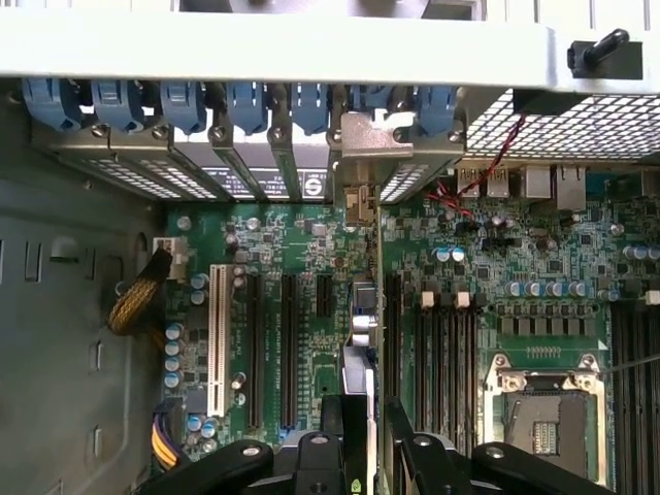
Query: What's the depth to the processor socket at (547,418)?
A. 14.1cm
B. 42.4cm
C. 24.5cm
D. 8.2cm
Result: C.
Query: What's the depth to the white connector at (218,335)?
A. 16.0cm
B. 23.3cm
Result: B.
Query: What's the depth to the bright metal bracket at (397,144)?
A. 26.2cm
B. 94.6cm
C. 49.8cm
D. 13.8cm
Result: D.
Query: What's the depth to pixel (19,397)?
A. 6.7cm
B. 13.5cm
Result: B.
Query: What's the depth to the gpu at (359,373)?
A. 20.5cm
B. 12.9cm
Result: B.
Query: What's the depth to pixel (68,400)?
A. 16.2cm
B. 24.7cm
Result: A.
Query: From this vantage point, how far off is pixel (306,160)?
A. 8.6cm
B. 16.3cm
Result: B.
